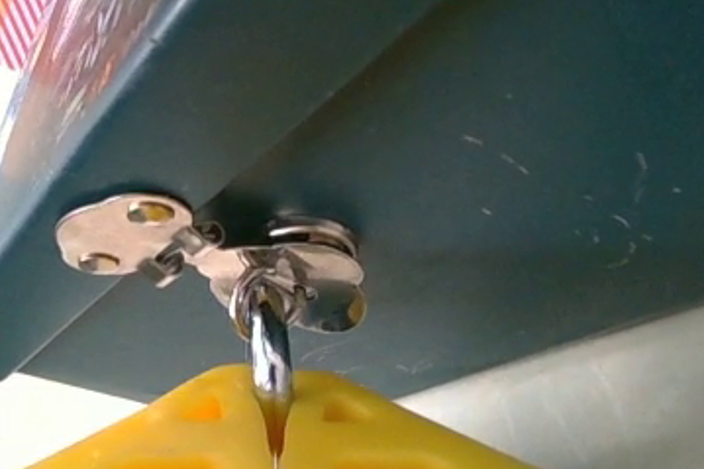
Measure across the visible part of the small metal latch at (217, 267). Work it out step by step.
True size ≈ 3.8 cm
Edge pixels: (59, 244), (360, 289)
Apparent size = √((360 − 59)² + (289 − 244)²) = 304 px
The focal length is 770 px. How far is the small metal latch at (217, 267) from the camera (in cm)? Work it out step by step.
Depth = focal length × true size ÷ apparent size = 770 × 3.8 ÷ 304 = 9.6 cm
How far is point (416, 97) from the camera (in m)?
0.074
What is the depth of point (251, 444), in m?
0.072
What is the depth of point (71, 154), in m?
0.081
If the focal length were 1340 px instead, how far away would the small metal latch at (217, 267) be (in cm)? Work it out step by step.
Depth = focal length × true size ÷ apparent size = 1340 × 3.8 ÷ 304 = 16.8 cm
